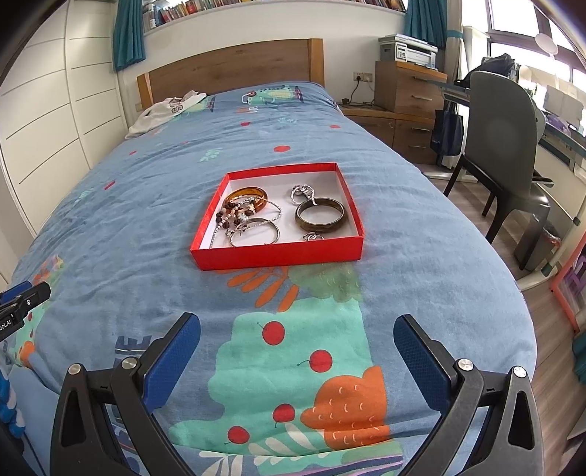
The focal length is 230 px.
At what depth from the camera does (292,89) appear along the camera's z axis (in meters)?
1.237

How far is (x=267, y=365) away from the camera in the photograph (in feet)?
0.589

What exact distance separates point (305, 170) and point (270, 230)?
0.145 meters

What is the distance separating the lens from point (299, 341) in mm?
193

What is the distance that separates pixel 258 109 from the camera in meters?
1.083

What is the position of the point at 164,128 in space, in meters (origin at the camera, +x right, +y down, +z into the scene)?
(-0.752, -0.649, 1.068)

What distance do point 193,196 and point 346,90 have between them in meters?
1.805

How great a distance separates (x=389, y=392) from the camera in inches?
5.76

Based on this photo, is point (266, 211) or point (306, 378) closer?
point (306, 378)

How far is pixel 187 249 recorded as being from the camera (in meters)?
0.294

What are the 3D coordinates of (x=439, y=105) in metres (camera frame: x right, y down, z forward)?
(1.153, -1.073, 1.309)

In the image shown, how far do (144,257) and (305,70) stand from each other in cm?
180.5

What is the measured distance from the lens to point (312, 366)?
17.5 centimetres

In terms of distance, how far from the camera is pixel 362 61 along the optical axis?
1426mm

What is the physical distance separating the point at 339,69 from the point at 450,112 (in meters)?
0.950

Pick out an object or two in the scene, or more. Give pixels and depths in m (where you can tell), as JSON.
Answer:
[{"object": "dark bangle", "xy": [321, 215]}, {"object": "grey chair", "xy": [506, 144]}, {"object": "printer", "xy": [408, 48]}, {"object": "bed", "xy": [143, 234], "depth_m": 0.332}, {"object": "silver hoop", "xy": [254, 234]}, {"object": "shallow red box", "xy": [279, 252], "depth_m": 0.252}]

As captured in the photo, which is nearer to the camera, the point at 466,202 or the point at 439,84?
the point at 439,84

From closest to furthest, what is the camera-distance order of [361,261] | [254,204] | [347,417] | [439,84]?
1. [347,417]
2. [361,261]
3. [254,204]
4. [439,84]
